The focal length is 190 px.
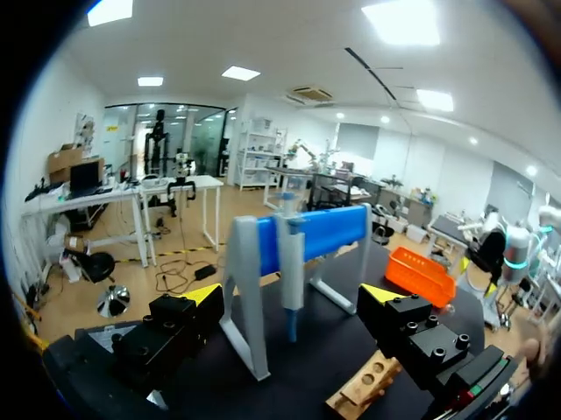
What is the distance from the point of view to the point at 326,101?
4003 mm

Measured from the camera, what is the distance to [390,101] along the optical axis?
107.86 inches

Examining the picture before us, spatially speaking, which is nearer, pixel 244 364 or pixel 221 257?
pixel 244 364

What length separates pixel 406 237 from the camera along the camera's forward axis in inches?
123.61

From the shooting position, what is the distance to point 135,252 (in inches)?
58.20

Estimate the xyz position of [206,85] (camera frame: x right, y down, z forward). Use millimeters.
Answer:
(-2007, -3229, 3281)

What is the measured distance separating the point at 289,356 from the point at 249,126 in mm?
4635

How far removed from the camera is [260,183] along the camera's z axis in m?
4.763

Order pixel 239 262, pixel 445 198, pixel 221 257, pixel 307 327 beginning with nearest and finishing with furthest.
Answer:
pixel 239 262, pixel 307 327, pixel 221 257, pixel 445 198

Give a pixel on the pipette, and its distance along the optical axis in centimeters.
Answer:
[289, 263], 20.8 centimeters

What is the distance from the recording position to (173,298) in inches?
2.91

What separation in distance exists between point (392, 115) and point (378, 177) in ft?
6.736

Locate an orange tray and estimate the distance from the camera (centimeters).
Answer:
[421,274], 47.0 centimeters

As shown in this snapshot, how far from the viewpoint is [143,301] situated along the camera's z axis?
100.7 centimetres

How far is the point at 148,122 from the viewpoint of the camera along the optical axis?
3.507m

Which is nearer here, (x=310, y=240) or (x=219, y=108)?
(x=310, y=240)

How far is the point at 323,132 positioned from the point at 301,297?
6406 millimetres

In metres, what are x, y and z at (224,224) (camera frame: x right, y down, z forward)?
(-0.919, 0.075, 2.527)

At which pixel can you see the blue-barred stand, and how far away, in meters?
(311,231), 0.265 meters

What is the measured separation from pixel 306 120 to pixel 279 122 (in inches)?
39.00

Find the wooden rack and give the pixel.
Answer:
[368,388]
